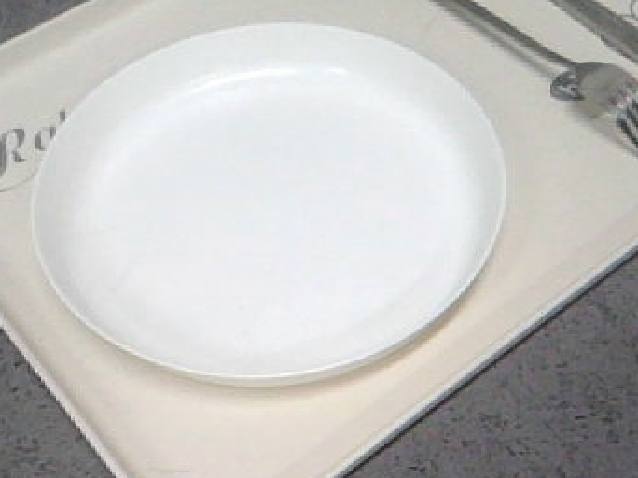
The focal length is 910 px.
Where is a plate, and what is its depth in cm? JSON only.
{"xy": [269, 200], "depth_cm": 37.4}
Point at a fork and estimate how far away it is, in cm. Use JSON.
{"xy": [609, 88], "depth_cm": 39.3}
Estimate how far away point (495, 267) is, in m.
0.353
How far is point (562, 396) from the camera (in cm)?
32.2
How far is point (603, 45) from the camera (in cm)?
41.7
